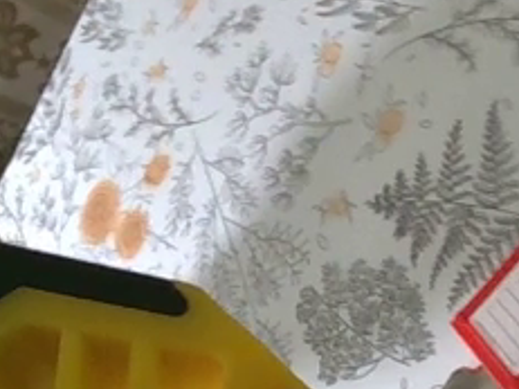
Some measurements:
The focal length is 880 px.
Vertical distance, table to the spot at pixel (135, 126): 0.00 m
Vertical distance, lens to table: 0.28 m
